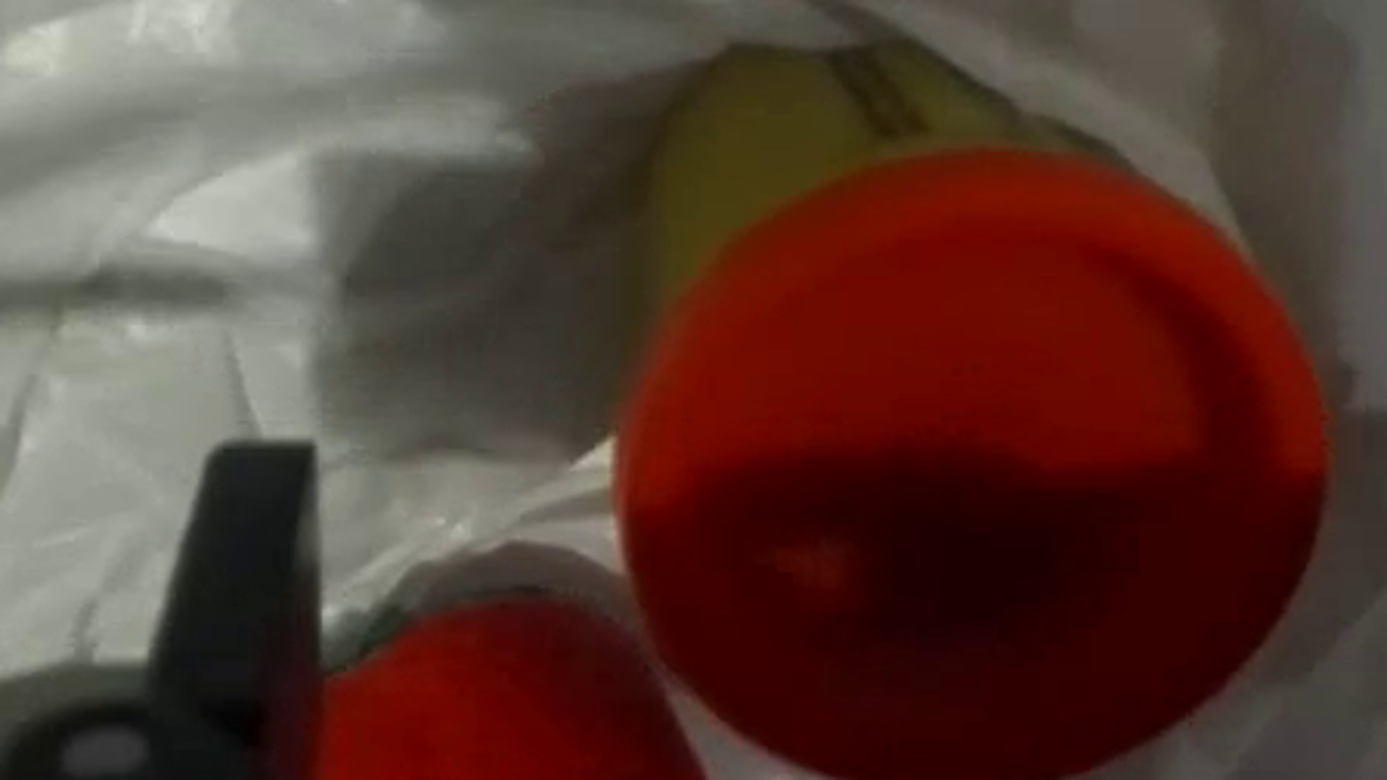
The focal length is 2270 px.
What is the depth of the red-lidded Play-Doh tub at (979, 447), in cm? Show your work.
Physical size ≈ 5.1 cm
Edge pixels: (628, 391), (1330, 466)
Size in the image = √((1330 - 628)² + (466 - 391)²) = 706 px
Depth = focal length × physical size / size in the image = 2270 × 5.1 / 706 = 16.4 cm
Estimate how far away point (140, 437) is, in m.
0.212
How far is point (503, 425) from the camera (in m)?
0.214
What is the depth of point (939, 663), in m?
0.169
